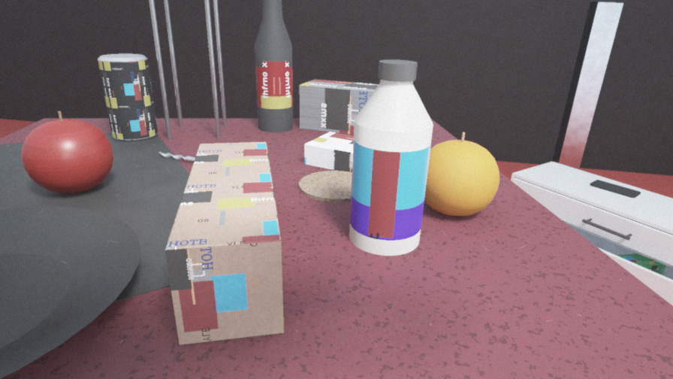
> Could you work out the distance between the can at (128, 96) and the box at (227, 247)?
About 473 mm
> Is the box at (227, 247) less than 400 mm away from where the picture was taken?
Yes
> How far away from the viewer does the can at (128, 96) sit?
About 614 mm
> How much is the distance from the coaster at (327, 186) to point (179, 105)?
About 366 mm
